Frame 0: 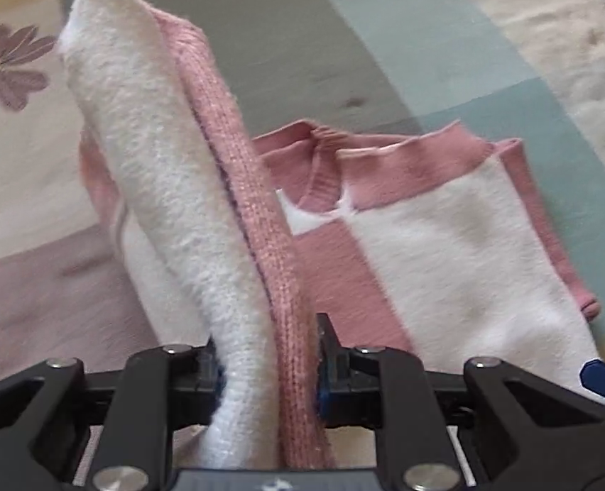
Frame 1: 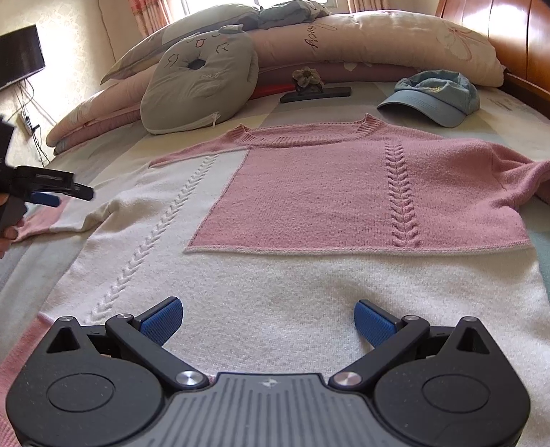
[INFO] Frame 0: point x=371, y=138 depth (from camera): 384 mm.
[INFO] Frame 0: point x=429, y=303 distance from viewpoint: 330 mm.
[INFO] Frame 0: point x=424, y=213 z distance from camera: 363 mm.
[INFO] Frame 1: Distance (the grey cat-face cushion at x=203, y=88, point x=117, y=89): 551 mm.
